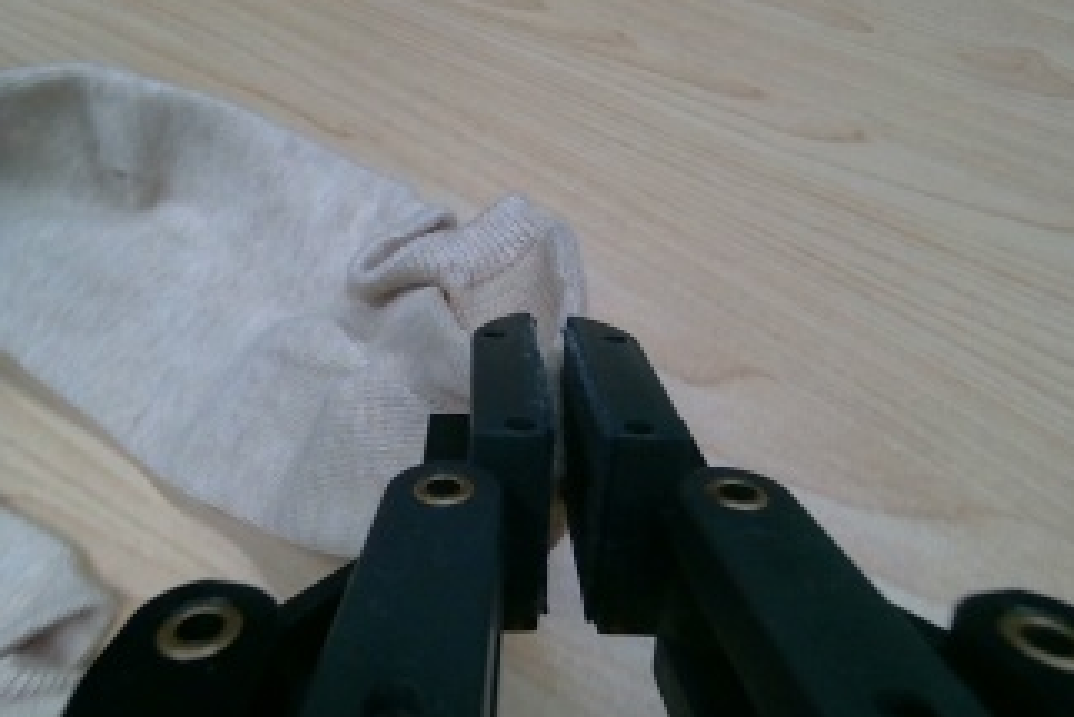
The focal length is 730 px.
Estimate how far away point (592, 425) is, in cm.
8.3
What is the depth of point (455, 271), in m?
0.148
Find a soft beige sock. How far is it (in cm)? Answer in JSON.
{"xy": [218, 278], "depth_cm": 16.7}
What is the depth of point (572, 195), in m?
0.199
